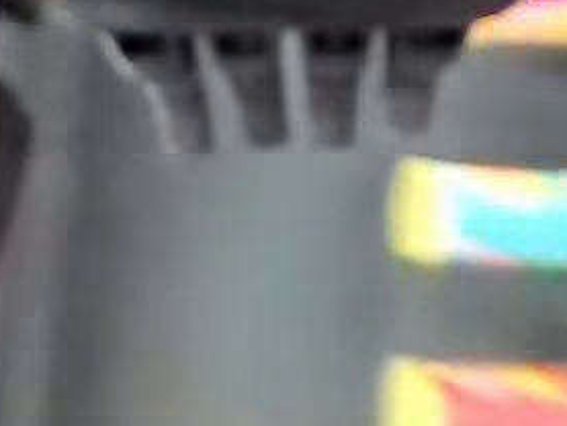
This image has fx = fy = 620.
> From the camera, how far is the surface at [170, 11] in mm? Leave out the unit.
69
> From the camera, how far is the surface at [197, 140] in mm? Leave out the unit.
116
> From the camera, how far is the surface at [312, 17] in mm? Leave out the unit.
73
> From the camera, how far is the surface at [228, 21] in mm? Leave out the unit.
73
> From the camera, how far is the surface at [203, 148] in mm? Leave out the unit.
118
